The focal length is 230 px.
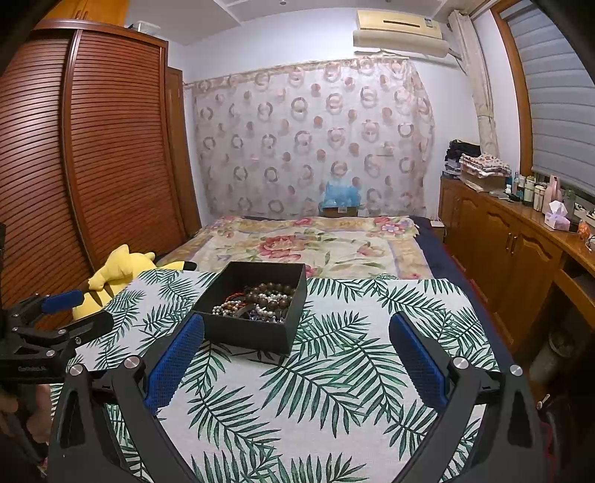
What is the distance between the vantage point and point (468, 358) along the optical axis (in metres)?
0.202

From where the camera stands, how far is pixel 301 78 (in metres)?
1.653

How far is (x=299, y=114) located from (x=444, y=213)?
1.615m

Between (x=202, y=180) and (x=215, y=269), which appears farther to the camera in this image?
(x=202, y=180)

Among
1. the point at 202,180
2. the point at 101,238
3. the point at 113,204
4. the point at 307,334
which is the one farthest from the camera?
the point at 202,180

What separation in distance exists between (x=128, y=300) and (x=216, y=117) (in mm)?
2147

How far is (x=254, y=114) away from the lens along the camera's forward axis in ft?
6.109

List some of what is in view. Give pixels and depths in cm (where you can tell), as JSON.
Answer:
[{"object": "slatted wardrobe", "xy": [93, 167]}, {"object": "box", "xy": [257, 336], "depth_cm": 25.5}, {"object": "bracelets", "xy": [260, 301]}]

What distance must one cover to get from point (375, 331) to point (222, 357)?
0.202 metres

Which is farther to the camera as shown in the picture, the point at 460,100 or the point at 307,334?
the point at 460,100

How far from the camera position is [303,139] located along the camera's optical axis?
191.8 centimetres

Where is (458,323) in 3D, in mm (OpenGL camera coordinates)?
(232, -105, -255)

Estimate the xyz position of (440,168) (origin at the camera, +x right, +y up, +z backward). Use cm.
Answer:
(136.5, 78.0, -176.0)

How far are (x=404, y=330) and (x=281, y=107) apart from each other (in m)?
2.188

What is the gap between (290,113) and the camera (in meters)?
1.819

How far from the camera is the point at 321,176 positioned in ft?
6.719

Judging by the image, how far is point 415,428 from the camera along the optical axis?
14.9cm

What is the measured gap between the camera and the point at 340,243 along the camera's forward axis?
3.896ft
